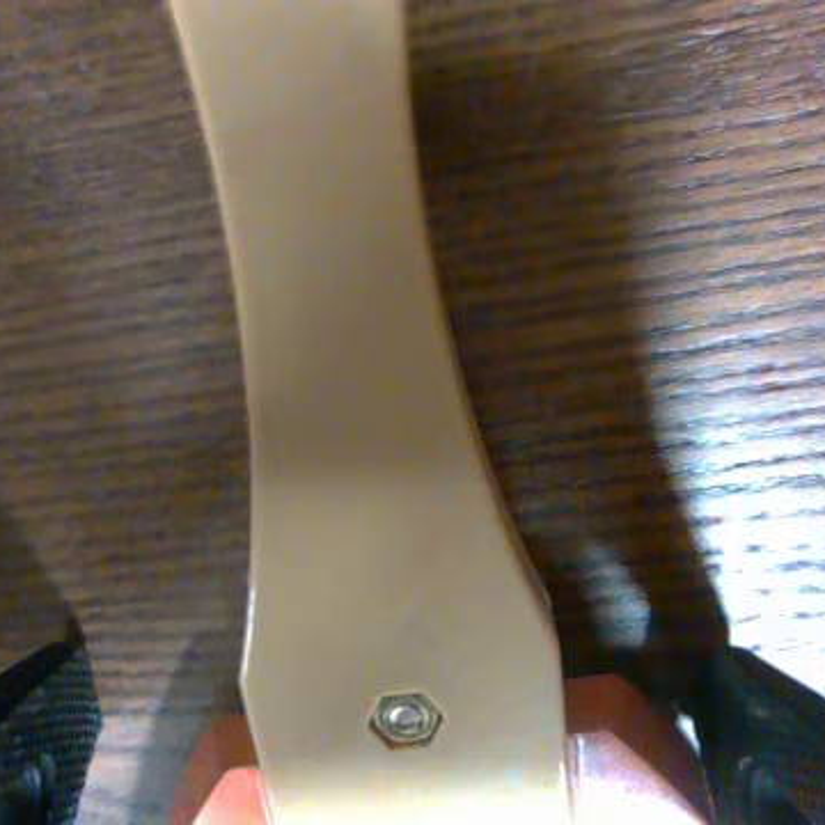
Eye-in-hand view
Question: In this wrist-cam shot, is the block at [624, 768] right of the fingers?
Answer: yep

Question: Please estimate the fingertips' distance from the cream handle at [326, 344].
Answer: ~5.1 centimeters

